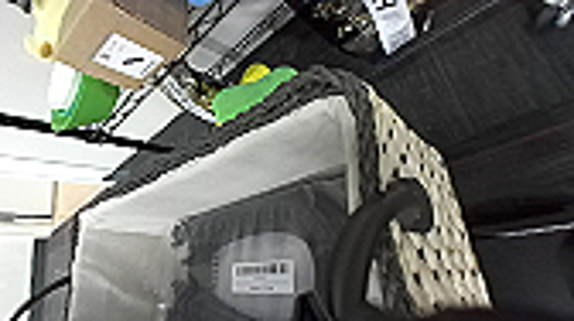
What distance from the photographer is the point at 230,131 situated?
198mm
